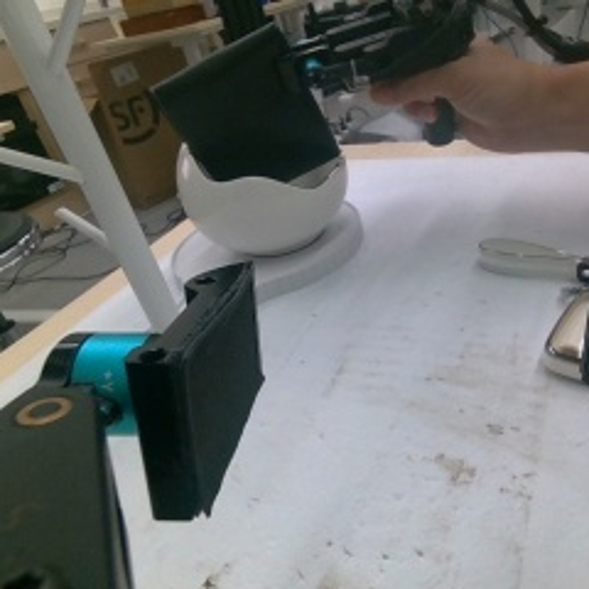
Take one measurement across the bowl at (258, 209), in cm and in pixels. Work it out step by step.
True size ≈ 12.0 cm
Edges: (179, 197), (338, 209)
Size in the image = sqrt((338 - 179)^2 + (209 - 197)^2) = 159 px
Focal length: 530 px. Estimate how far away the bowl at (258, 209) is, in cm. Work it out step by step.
Distance = focal length * true size / size in the image = 530 * 12.0 / 159 = 40.0 cm
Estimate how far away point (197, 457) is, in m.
0.078
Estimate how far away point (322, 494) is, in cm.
24.6
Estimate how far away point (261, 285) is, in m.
0.396
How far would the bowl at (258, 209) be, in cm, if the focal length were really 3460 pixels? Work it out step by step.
Distance = focal length * true size / size in the image = 3460 * 12.0 / 159 = 261.1 cm
